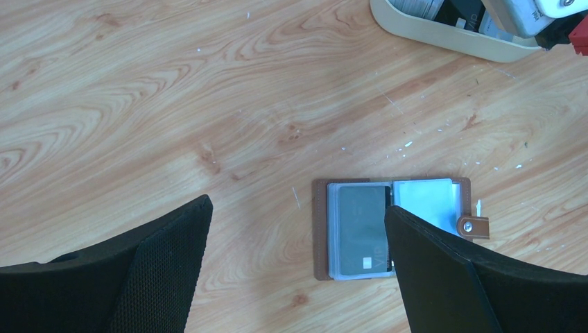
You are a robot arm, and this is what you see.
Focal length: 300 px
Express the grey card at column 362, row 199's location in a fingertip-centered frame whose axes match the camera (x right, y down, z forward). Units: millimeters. (63, 11, 146)
